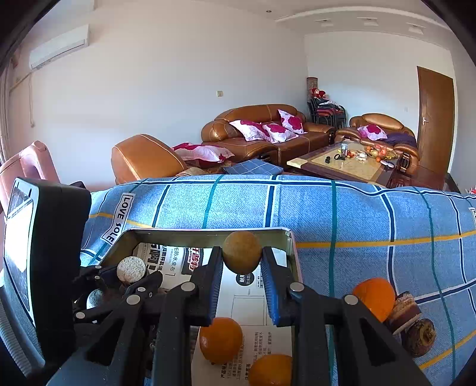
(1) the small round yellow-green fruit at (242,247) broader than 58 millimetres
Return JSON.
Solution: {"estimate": false}
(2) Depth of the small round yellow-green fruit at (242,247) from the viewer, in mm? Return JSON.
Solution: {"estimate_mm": 110}
